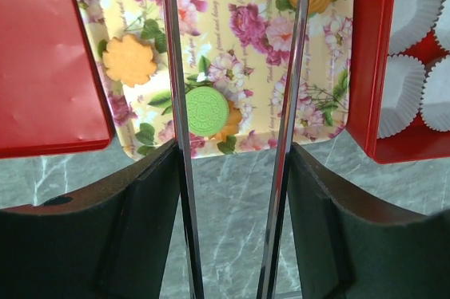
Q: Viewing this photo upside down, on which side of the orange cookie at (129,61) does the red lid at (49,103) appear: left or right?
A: right
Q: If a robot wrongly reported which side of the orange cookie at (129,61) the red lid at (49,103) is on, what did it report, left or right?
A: right
